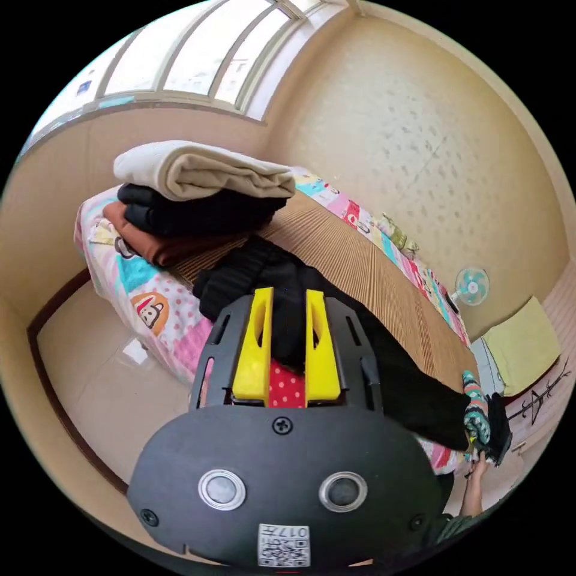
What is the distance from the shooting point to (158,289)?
0.219m

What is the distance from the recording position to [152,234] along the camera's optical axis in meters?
0.220

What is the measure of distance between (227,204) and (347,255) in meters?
0.445

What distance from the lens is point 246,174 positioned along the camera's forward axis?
10.13 inches

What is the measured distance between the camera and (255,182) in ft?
0.959

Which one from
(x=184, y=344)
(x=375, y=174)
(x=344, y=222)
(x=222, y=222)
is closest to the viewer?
(x=184, y=344)

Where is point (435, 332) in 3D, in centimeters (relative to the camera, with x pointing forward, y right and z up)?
(62.9, 70.5, -18.8)

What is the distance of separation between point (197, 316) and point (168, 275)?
9.7 cm

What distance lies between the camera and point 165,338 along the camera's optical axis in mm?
192

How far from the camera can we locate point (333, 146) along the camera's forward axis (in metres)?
1.120

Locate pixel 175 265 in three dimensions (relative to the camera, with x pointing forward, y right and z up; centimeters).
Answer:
(26.8, -21.3, 5.3)

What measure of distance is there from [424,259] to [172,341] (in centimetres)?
187.9

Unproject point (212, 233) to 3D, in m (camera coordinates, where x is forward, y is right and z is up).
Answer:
(0.304, -0.156, 0.120)

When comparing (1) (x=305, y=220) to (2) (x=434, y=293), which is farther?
(2) (x=434, y=293)

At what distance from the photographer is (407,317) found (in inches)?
21.78

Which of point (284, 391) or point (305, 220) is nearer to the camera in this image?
point (284, 391)

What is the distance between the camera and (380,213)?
4.269ft

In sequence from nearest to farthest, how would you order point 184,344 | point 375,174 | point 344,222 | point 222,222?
point 184,344 → point 222,222 → point 344,222 → point 375,174

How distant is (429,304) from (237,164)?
111.5cm

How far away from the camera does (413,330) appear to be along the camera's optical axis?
0.520 m

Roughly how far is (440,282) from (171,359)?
6.761 feet

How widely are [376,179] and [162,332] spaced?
5.538 feet
